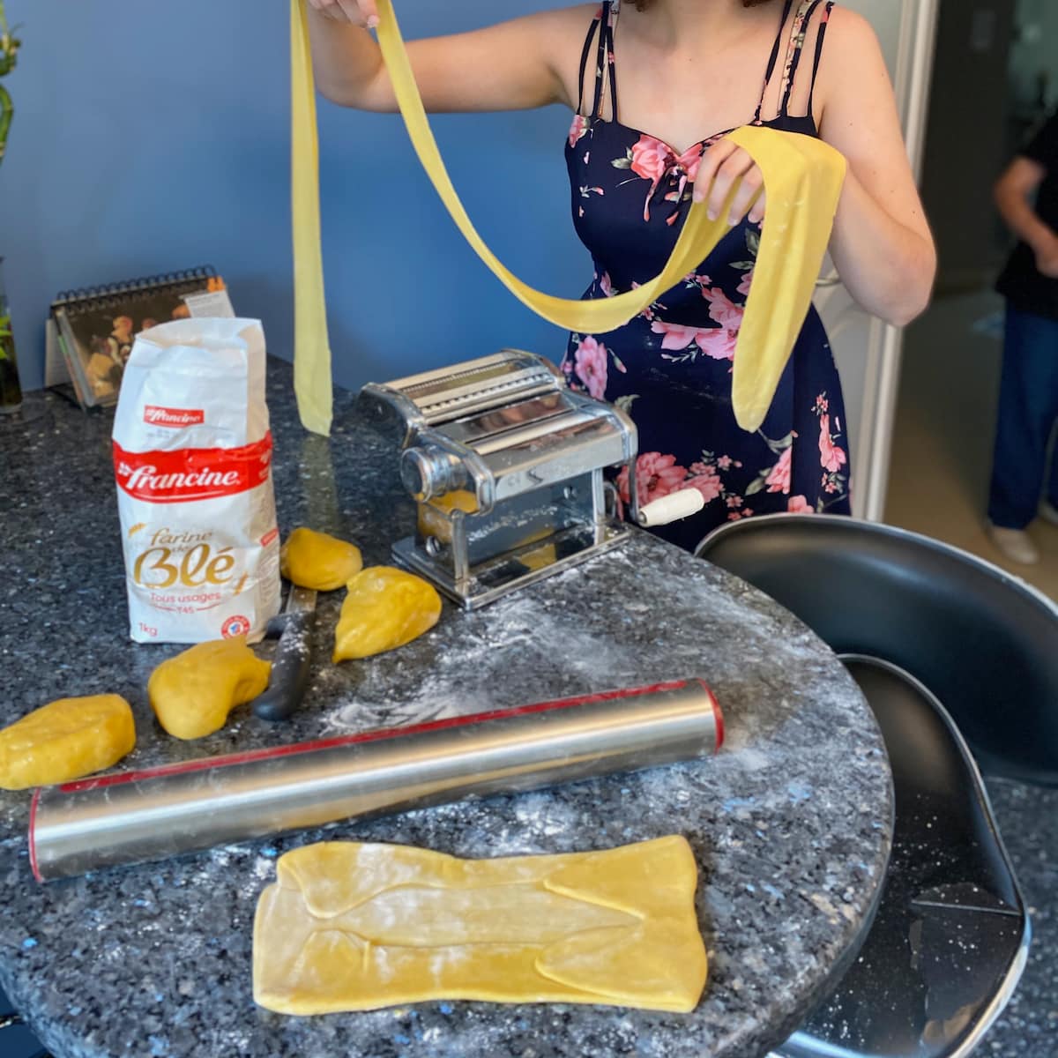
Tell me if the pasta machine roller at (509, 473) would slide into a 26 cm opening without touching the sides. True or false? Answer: true
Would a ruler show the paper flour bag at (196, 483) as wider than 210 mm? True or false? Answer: false
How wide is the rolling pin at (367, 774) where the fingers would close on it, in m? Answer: 0.044 m
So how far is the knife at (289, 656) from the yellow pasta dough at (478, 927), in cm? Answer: 25.7 cm
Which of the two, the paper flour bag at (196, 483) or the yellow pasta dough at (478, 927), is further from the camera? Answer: the paper flour bag
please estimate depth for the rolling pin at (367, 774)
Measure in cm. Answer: 96.1 cm
